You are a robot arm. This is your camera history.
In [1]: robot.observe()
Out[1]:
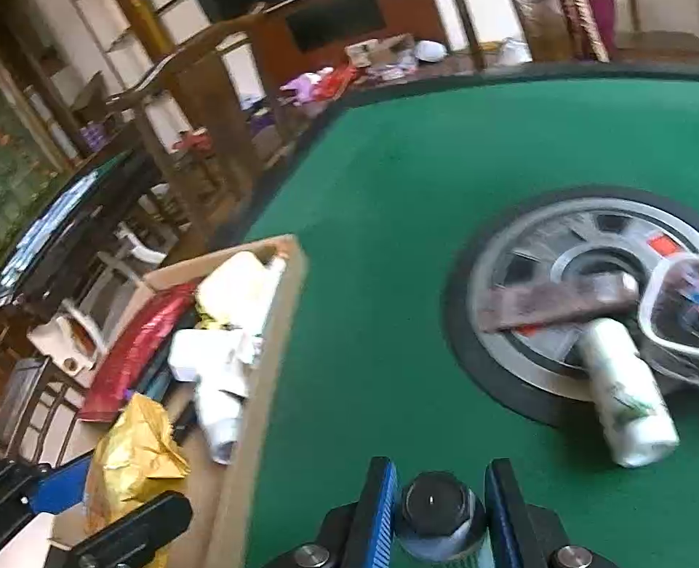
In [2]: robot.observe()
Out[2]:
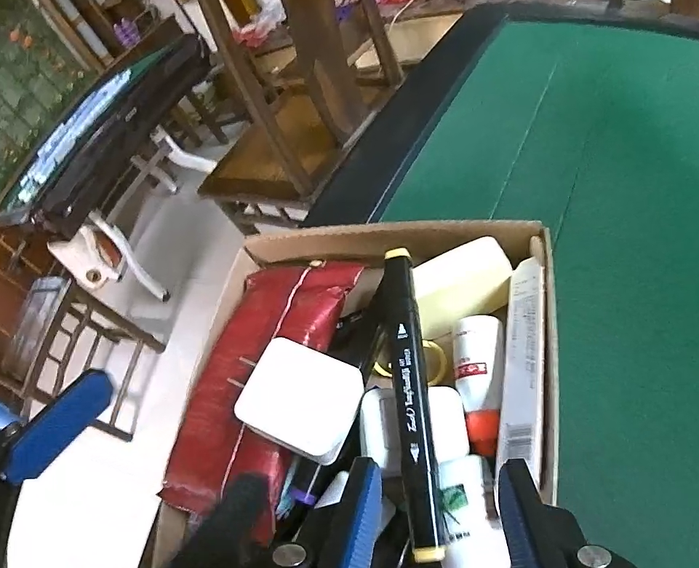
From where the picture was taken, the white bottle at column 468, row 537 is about 0.16 m away.
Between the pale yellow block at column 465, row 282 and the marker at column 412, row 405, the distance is 0.07 m.
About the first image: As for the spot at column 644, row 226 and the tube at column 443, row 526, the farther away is the spot at column 644, row 226.
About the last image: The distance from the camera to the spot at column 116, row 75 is 1.60 m.
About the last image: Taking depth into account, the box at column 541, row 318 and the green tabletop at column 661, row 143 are 0.22 m apart.
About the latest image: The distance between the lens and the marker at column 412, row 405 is 0.18 m.
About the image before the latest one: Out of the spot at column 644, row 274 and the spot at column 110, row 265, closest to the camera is the spot at column 644, row 274.
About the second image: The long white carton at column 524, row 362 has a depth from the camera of 0.19 m.
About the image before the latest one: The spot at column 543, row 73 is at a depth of 0.54 m.
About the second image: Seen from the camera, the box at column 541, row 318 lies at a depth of 0.19 m.
